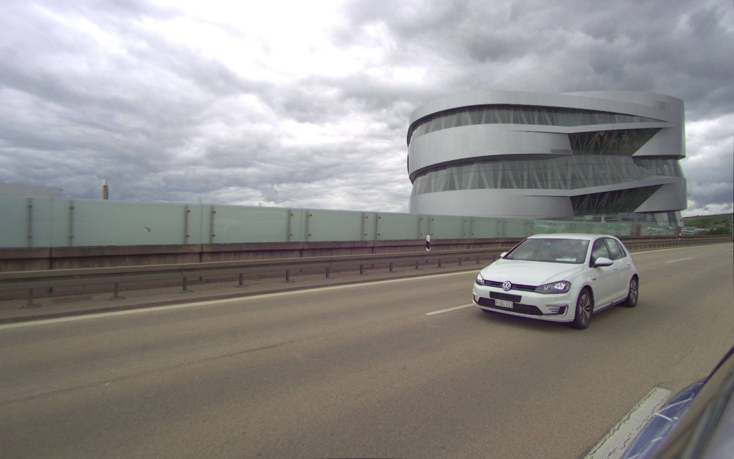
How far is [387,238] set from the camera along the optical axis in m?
14.1

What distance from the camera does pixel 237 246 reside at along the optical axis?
10.3 meters

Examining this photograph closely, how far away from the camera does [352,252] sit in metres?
11.4

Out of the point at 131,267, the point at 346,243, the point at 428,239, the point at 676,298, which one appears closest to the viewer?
the point at 131,267

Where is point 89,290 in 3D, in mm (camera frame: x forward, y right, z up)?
(8321, -5987, -1371)

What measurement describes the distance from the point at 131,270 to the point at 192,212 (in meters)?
2.31

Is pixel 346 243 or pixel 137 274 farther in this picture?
pixel 346 243

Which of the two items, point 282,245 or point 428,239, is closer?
point 282,245

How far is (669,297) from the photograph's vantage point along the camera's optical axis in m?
8.30

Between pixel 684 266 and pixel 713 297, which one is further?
pixel 684 266

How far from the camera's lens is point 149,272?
794 cm

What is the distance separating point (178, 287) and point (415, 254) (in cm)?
762

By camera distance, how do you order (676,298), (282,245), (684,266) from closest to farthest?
(676,298) < (282,245) < (684,266)

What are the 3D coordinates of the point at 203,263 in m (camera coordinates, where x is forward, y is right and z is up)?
(8.59, -3.58, -0.83)

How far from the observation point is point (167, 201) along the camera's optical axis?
30.5 ft

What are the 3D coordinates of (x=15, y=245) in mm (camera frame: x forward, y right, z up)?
(7601, -6947, -391)

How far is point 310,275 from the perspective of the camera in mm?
11144

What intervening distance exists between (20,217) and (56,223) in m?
0.58

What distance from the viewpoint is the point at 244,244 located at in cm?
1048

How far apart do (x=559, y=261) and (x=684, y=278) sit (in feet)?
27.9

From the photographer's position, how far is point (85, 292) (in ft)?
27.1

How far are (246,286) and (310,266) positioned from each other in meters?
1.98

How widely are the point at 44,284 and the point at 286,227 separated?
587 centimetres
